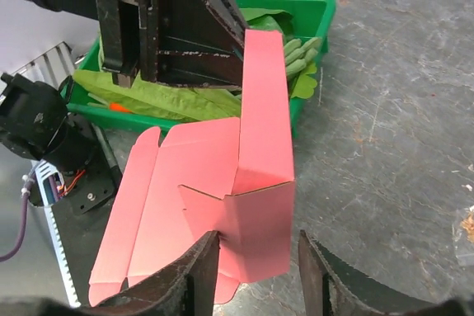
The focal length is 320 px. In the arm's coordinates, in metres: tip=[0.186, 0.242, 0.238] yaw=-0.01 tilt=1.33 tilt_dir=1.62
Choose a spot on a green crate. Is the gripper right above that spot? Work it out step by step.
Green crate: at (312, 14)
Spot straight below the gripper: (257, 238)
Error right in the picture ≈ 0.038 m
Error up in the picture ≈ 0.382 m
Picture right, in the arm's axes = (cos(yaw), sin(yaw)) = (cos(-0.01), sin(-0.01)) = (1.000, -0.010)
Picture up, in the arm's axes = (-sin(yaw), cos(yaw)) = (0.010, 1.000)
Move = error right · picture right + error up · picture up = 0.038 · (1.000, -0.010) + 0.382 · (0.010, 1.000) = (0.042, 0.382) m
Goal = tip + move = (0.186, 0.242) + (0.042, 0.382) = (0.228, 0.624) m
Distance to move = √(0.042² + 0.382²) = 0.384 m
Lined up (within 0.02 m)? 0.384 ≥ 0.02, so no
